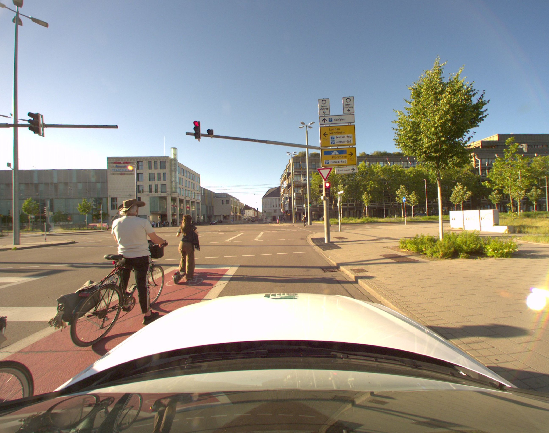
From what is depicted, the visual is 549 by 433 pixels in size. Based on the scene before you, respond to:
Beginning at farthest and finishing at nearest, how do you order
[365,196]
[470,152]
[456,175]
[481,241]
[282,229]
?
[456,175]
[365,196]
[282,229]
[470,152]
[481,241]

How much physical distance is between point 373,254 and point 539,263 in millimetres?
3763

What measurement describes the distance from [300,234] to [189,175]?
71.9 meters

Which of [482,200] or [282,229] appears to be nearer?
[282,229]

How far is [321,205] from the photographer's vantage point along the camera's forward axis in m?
67.4

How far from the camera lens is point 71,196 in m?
59.4

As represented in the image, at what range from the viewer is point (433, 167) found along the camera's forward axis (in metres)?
7.31

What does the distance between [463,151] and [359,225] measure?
63.5ft

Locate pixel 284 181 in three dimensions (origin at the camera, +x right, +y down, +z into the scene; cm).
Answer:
(231, -1151, 7143)

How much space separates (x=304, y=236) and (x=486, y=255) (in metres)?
9.46

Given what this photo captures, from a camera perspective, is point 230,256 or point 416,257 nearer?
point 416,257

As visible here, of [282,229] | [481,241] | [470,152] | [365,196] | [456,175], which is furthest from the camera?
[456,175]

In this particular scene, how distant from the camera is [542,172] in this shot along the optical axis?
59.3 m

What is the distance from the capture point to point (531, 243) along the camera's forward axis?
7.69m

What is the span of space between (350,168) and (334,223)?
1927 centimetres

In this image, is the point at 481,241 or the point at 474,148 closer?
the point at 481,241

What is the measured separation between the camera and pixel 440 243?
6.41 meters

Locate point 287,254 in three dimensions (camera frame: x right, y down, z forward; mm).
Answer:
(363, 1515, 8111)

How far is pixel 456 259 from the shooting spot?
5807 millimetres

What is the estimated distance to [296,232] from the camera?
18.7 meters

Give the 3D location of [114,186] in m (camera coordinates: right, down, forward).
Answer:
(-48.25, -8.35, 60.33)

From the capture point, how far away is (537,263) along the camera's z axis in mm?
4956

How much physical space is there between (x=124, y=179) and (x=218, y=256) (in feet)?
227
